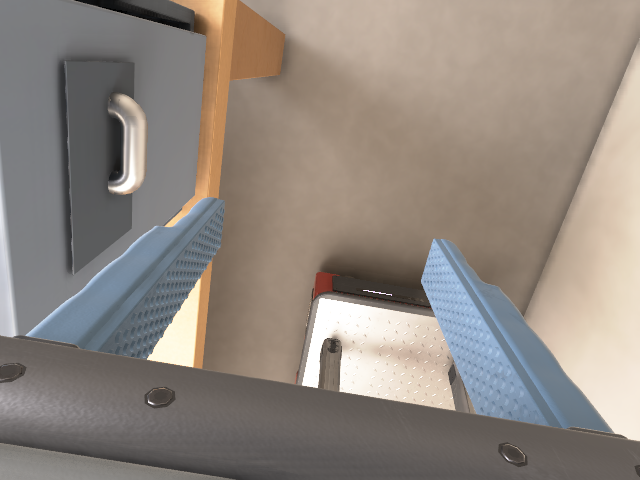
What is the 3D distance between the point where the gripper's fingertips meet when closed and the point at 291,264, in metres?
1.152

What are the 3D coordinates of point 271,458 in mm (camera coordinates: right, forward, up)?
(-7, 62, -32)

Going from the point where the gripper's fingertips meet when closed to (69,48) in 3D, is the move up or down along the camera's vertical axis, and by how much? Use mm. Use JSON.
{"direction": "up", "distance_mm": 99}

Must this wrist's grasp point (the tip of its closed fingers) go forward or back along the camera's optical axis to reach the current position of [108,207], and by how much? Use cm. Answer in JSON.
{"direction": "forward", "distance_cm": 7.7}

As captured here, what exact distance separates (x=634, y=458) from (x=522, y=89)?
125.6 cm

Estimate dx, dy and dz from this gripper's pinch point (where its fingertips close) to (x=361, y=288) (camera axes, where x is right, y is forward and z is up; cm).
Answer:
(11.6, 102.5, -13.8)

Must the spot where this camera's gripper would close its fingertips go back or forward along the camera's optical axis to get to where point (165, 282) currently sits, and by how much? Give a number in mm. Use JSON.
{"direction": "back", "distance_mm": 77}

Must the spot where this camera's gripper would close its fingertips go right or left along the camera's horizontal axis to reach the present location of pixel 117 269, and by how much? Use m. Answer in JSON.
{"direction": "left", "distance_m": 0.061}

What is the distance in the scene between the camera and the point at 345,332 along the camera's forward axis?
1217 millimetres

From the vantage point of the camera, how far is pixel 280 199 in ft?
4.186

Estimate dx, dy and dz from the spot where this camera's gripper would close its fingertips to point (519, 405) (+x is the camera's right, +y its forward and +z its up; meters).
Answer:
(0.048, -0.099, -0.041)

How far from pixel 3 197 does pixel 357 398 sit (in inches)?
7.59

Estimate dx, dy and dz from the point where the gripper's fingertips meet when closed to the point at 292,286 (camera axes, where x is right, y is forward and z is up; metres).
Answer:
(-0.091, 1.174, -0.149)

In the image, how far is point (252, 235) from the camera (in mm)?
1321

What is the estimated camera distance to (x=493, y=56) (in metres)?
1.118

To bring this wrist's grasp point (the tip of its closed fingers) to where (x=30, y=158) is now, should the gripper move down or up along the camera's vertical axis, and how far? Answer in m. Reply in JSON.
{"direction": "up", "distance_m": 0.040}

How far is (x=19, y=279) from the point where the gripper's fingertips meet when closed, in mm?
152

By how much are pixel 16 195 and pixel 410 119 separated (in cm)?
110.2

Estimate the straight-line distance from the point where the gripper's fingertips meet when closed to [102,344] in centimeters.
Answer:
12.6

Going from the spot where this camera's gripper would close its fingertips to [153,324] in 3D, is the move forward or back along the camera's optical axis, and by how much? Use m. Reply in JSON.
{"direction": "back", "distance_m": 0.083}
